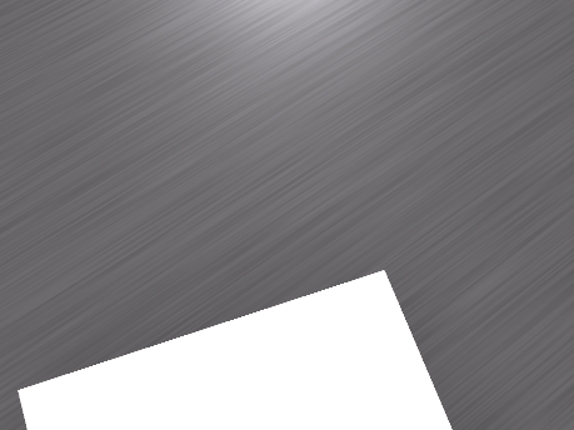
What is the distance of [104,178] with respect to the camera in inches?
11.31

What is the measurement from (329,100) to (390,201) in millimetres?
48

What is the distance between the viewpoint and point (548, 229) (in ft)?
0.988

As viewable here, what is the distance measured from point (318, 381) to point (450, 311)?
0.069m

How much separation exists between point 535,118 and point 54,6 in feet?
0.651

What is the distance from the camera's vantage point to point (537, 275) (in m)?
0.294

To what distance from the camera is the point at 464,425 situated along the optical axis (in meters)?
0.271

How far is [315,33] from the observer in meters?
0.321

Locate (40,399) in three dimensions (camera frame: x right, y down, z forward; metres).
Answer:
(-0.072, 0.054, 0.227)

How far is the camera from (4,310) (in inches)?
10.45

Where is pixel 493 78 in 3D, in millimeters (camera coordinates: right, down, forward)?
(84, -56, 323)

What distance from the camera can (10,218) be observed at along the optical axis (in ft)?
0.911

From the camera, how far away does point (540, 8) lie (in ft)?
1.113

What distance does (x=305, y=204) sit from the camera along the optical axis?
11.54 inches

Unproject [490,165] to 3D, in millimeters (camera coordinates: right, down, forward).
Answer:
(79, -19, 308)
